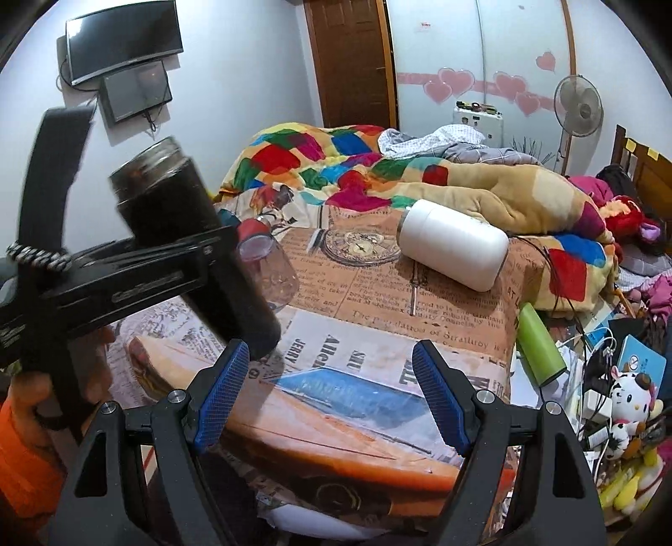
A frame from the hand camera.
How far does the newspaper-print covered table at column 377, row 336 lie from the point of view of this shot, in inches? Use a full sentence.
The newspaper-print covered table at column 377, row 336 appears at a camera distance of 11.3in.
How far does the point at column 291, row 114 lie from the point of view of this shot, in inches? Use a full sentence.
The point at column 291, row 114 appears at a camera distance of 85.5in.
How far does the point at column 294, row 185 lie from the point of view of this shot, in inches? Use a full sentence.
The point at column 294, row 185 appears at a camera distance of 29.3in.
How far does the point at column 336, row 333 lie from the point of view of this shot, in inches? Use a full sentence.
The point at column 336, row 333 appears at a camera distance of 11.8in.
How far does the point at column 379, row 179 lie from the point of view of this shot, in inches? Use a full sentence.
The point at column 379, row 179 appears at a camera distance of 29.7in.
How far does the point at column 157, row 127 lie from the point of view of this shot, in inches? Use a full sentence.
The point at column 157, row 127 appears at a camera distance of 40.6in.
